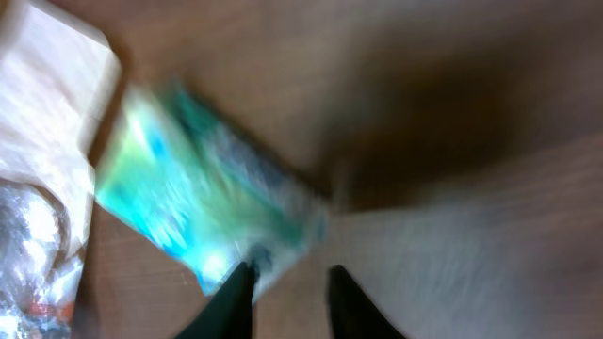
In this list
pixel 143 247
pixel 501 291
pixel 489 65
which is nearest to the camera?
pixel 489 65

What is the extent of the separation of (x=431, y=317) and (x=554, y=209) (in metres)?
0.06

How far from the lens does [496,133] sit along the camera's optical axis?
9.2 centimetres

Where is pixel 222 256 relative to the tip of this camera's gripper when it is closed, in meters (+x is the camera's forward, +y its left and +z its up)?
(0.006, 0.025, 0.006)

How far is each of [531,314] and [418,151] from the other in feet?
0.23

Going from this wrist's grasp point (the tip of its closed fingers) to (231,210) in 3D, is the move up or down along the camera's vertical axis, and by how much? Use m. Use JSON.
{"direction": "up", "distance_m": 0.021}

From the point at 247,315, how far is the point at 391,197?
0.06 metres

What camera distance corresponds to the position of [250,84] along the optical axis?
112mm

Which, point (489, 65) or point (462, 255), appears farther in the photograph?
point (462, 255)

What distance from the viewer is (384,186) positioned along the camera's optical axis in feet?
0.36

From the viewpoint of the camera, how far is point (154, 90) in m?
0.13

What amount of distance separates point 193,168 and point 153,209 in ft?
0.07

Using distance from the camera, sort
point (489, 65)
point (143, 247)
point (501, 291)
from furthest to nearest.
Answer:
point (143, 247)
point (501, 291)
point (489, 65)

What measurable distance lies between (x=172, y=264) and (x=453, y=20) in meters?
0.16

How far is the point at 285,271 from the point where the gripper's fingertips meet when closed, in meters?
0.04

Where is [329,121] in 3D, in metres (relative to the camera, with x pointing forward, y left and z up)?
(0.107, -0.011, 0.016)

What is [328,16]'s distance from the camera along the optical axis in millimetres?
96

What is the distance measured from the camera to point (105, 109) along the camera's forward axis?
13.8cm

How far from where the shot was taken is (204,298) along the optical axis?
0.16m

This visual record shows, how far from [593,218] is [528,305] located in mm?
37

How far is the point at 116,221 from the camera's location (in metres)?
0.16

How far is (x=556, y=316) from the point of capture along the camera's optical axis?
0.10 metres

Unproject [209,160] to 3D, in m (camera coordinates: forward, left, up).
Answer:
(0.097, 0.028, 0.002)

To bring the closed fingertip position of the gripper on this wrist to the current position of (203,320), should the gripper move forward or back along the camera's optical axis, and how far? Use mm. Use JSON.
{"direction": "back", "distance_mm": 34}

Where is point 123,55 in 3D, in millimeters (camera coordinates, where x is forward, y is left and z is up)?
(125, 72, 47)

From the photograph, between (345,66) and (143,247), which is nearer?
(345,66)

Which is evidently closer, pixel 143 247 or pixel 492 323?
pixel 492 323
